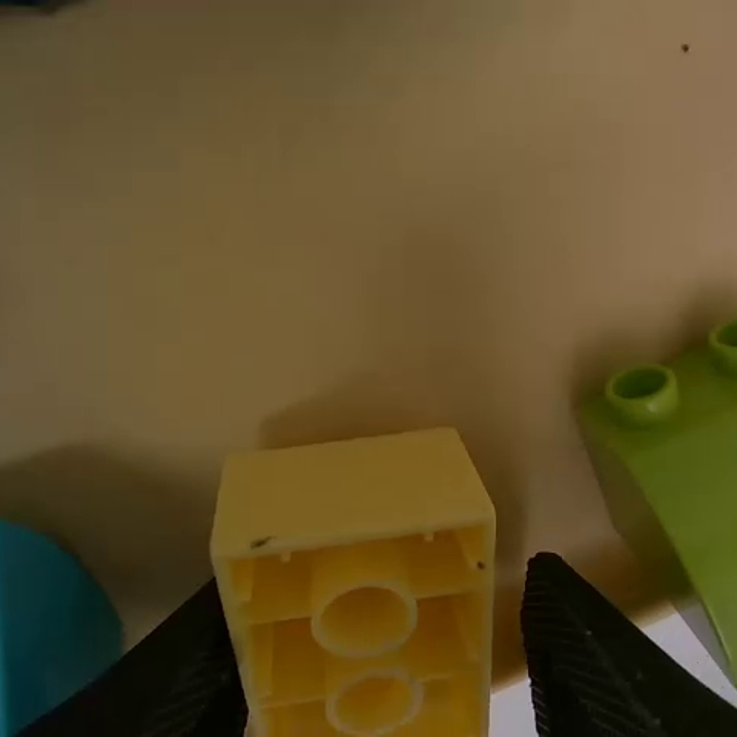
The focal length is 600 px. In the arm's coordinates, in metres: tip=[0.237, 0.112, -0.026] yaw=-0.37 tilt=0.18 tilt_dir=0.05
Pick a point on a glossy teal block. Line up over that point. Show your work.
Glossy teal block: pixel (57, 628)
Going straight down, the gripper lands at: (393, 591)
Gap right in the picture ≈ -0.044 m
Gap up in the picture ≈ 0.012 m (measured in the arm's xy plane; from this camera angle, the point appears below the landing spot)
Picture right, in the arm's axes = (cos(yaw), sin(yaw)) = (cos(-0.37), sin(-0.37)) = (0.932, -0.362)
Picture up, in the arm's axes = (-sin(yaw), cos(yaw)) = (0.362, 0.932)
Move = gap right × picture right + gap up × picture up = -0.044 × (0.932, -0.362) + 0.012 × (0.362, 0.932) = (-0.037, 0.027) m
New position = tip + move = (0.237, 0.112) + (-0.037, 0.027) = (0.200, 0.139) m
Distance to move = √((-0.037)² + 0.027²) = 0.046 m
Lined up before moving (within 0.02 m)? 0.046 ≥ 0.02, so no
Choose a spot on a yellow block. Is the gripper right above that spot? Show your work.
Yellow block: pixel (355, 490)
Going straight down, the gripper lands at: (393, 591)
Gap right in the picture ≈ -0.006 m
Gap up in the picture ≈ 0.028 m
Picture right, in the arm's axes = (cos(yaw), sin(yaw)) = (cos(-0.37), sin(-0.37)) = (0.932, -0.362)
Picture up, in the arm's axes = (-sin(yaw), cos(yaw)) = (0.362, 0.932)
Move = gap right × picture right + gap up × picture up = -0.006 × (0.932, -0.362) + 0.028 × (0.362, 0.932) = (0.005, 0.028) m
New position = tip + move = (0.237, 0.112) + (0.005, 0.028) = (0.242, 0.140) m
Distance to move = √(0.005² + 0.028²) = 0.028 m
Lined up (within 0.02 m)? 0.028 ≥ 0.02, so no
